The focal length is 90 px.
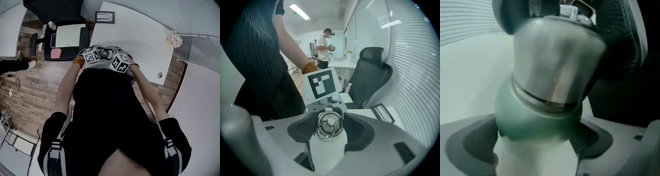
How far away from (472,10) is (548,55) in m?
0.585

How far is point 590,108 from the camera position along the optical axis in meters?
0.220

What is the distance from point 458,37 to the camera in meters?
0.233

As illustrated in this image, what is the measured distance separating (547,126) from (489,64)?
0.239 meters

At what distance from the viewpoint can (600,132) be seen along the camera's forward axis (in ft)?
0.236

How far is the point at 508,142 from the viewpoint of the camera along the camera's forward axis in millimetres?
97

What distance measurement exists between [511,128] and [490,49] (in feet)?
1.129

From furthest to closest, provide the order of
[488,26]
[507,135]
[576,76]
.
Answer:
[488,26] > [507,135] > [576,76]

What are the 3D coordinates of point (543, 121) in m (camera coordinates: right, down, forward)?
(-0.005, 0.028, 0.071)

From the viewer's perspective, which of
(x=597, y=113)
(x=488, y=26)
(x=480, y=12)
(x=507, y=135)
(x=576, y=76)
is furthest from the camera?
(x=488, y=26)

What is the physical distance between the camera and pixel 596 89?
0.706 ft

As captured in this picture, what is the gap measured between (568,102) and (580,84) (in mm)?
18

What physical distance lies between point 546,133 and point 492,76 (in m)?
0.186

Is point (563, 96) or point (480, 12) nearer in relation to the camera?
point (563, 96)

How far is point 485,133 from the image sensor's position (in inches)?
2.87

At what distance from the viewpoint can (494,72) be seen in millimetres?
191

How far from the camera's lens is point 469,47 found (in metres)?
0.231

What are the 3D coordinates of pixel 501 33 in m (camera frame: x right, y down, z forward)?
(-0.370, -0.425, 0.516)

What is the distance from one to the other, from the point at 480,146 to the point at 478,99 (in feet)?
0.328

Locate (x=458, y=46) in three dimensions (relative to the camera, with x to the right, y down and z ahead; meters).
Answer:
(-0.381, -0.162, 0.206)

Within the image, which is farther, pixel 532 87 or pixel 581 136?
pixel 581 136

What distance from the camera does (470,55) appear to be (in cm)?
20.0
